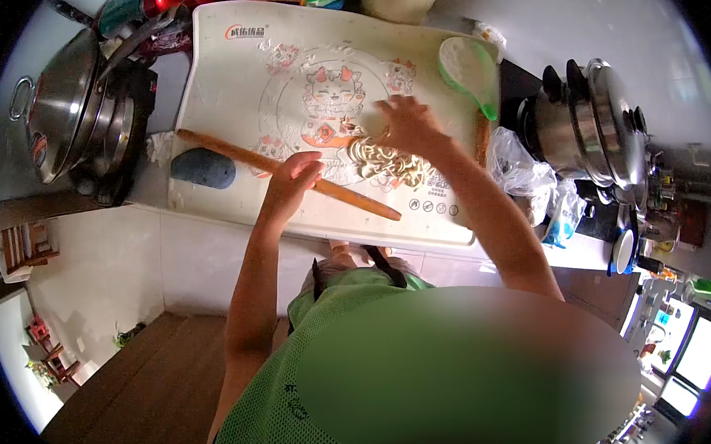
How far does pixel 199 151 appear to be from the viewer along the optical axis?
17.24 inches

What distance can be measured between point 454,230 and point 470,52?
395 millimetres

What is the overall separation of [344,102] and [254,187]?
9.64 inches

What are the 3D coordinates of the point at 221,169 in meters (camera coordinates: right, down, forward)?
(-0.271, -0.105, 0.449)

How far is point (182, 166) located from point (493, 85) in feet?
2.31

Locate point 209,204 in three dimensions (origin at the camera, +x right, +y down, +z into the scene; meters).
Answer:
(-0.308, -0.036, 0.465)

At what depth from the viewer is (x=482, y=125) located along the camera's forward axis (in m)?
0.47

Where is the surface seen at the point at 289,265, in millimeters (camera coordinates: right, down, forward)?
(-340, 222, 1248)

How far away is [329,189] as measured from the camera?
456 millimetres

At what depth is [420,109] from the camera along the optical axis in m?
0.35

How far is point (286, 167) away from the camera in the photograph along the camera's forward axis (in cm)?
35.6

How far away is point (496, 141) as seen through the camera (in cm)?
44.5

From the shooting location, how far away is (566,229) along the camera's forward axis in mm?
508

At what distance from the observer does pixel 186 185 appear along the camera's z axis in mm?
450

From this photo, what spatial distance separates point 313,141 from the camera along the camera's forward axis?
46.2cm
